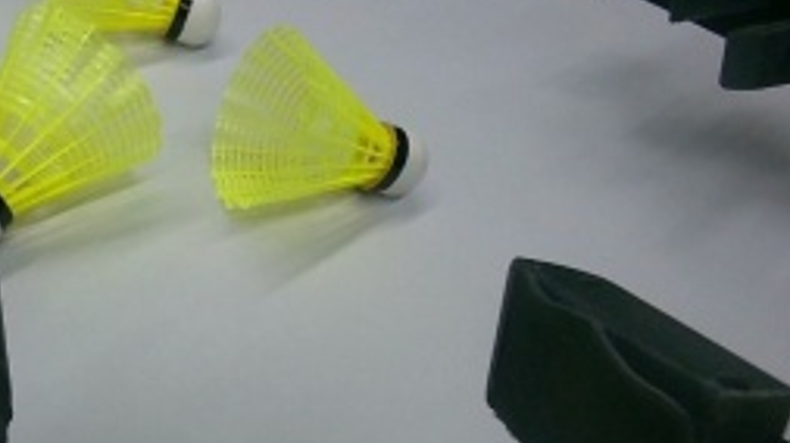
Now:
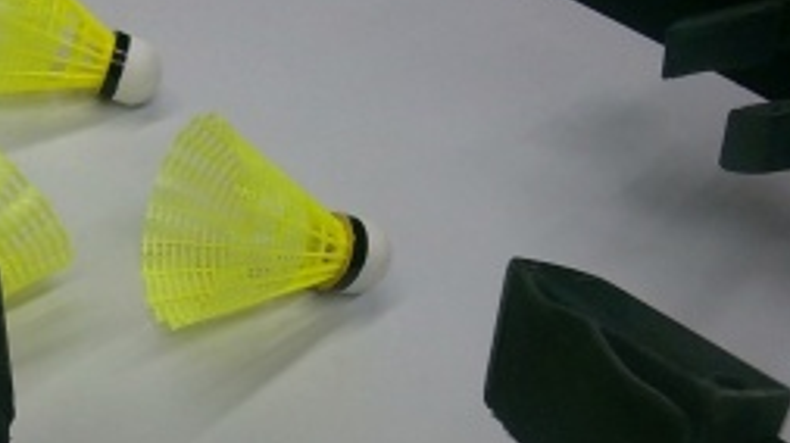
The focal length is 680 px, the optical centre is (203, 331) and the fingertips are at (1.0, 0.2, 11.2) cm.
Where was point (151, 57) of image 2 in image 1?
[212, 3]
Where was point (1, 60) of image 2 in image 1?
out of view
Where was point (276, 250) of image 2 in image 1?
[329, 149]
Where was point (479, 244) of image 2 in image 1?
[504, 166]
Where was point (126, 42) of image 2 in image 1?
out of view
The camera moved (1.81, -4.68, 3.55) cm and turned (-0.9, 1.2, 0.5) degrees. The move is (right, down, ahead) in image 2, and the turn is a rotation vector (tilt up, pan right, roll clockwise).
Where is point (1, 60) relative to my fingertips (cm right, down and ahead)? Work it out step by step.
In image 1: out of view, so can't triangulate
Depth ≈ 25.7 cm
Right of the camera = (x − centre x) × depth / focal length = (1 − 203) × 25.7 / 680 = -7.6 cm
Down from the camera = (y − centre y) × depth / focal length = (60 − 331) × 25.7 / 680 = -10.2 cm
Offset = (right, down, depth) − fingertips = (-7.6, -10.2, 25.7) − (1.0, 0.2, 11.2) = (-8.6, -10.4, 14.5) cm
Is that point where the fingertips would close? no
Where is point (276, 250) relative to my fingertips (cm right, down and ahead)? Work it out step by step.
In image 1: (329, 149)
Lens distortion: small
Without the rotation = (329, 149) rotated by (0.9, -1.2, -0.5) degrees = (313, 137)
Parallax in y = 137 − 250 = -113 px
Pixels from centre = 137 − 331 = -194 px
Depth = (focal length × move down − pixels from centre × move ahead) / parallax = (680 × (-4.68) − (-194) × 3.55) / (-113) = (-3182.4 − (-688.7)) / (-113) = -2493.7 / (-113) = 22.1 cm
Right of the camera = (x − centre x) × depth / focal length = (276 − 203) × 22.1 / 680 = 2.4 cm
Down from the camera = (y − centre y) × depth / focal length = (250 − 331) × 22.1 / 680 = -2.6 cm
Offset = (right, down, depth) − fingertips = (2.4, -2.6, 22.1) − (1.0, 0.2, 11.2) = (1.4, -2.8, 10.9) cm
Is that point where the fingertips would close? no
